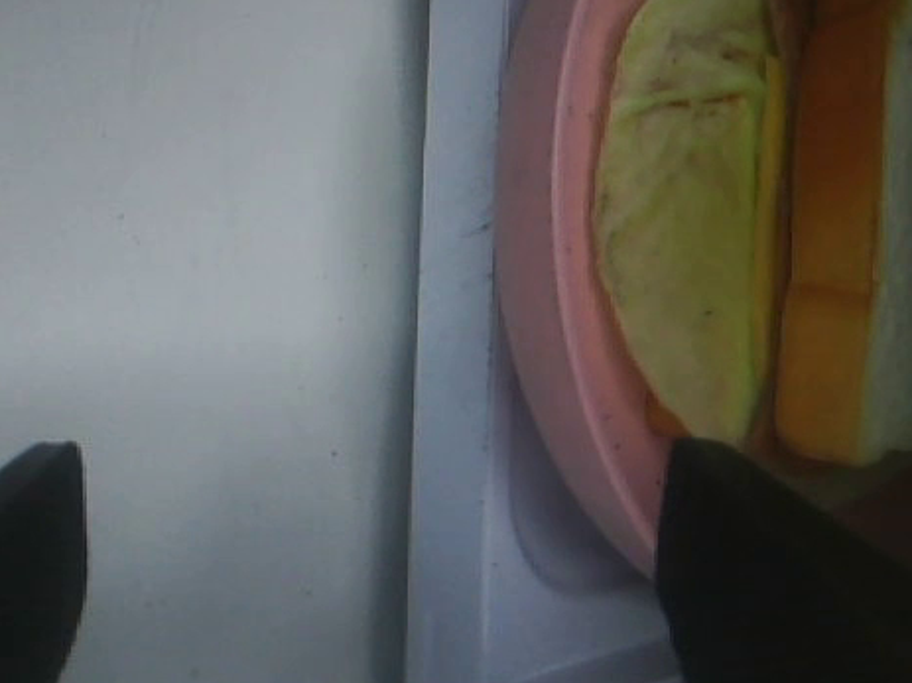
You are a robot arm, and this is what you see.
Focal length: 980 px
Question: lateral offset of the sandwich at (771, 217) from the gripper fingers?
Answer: right by 9.7 centimetres

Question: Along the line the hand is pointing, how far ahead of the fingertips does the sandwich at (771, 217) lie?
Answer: 12.0 centimetres

